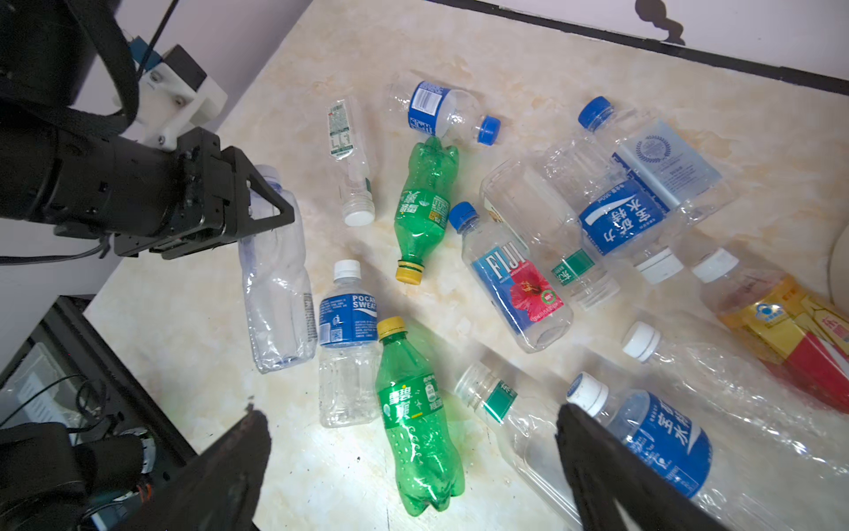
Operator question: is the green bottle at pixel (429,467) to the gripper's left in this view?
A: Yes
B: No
B
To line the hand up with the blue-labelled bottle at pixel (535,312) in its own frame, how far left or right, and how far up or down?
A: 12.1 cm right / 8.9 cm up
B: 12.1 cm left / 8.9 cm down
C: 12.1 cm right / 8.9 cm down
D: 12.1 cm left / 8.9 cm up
C
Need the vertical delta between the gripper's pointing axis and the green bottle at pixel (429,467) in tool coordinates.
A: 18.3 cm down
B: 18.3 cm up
A
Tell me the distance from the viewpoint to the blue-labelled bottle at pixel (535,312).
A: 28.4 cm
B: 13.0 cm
A
